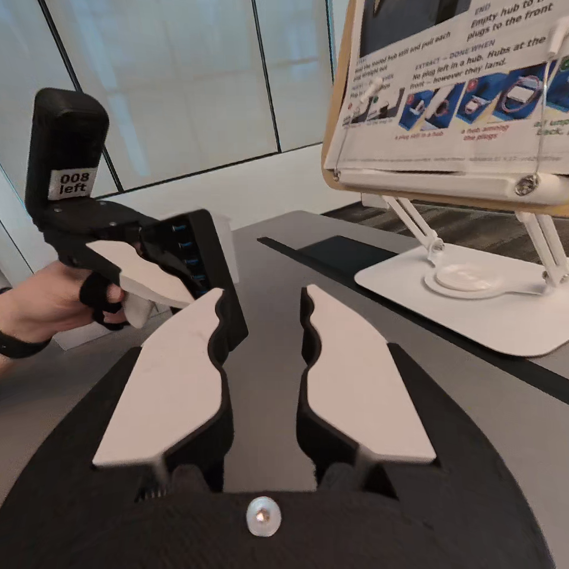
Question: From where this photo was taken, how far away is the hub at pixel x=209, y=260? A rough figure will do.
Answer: The depth is 214 millimeters.

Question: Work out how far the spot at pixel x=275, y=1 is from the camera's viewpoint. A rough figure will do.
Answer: Around 2753 millimeters.

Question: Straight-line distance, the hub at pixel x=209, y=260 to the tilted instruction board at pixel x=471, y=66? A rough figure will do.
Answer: 237 millimeters or so.

